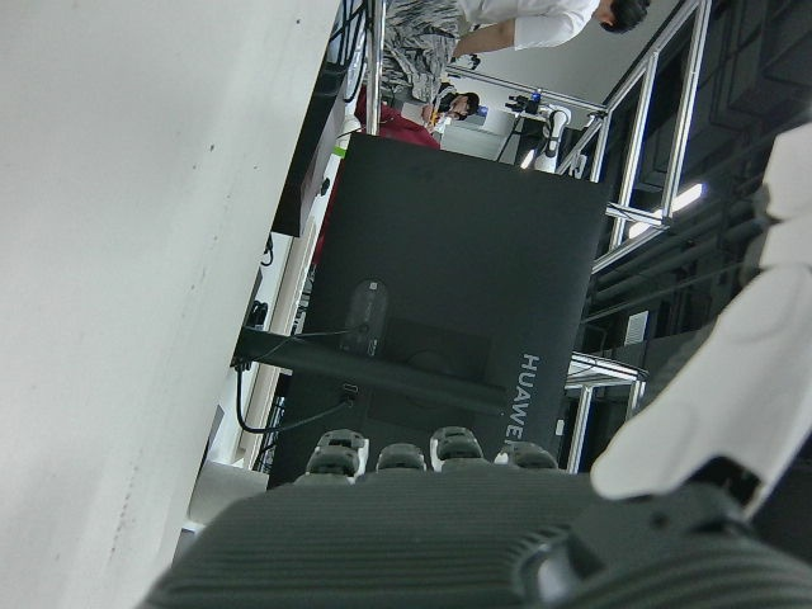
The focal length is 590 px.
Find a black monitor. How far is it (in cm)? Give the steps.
Position in the image: (458, 256)
Endpoints: (309, 306), (568, 364)
Apparent size = √((568 − 309)² + (364 − 306)²) = 265 px
Real size ≈ 30.8 cm
Depth = focal length × real size / apparent size = 590 × 30.8 / 265 = 68.6 cm
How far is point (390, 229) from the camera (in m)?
0.69
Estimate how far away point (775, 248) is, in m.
0.13
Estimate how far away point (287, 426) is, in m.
0.67
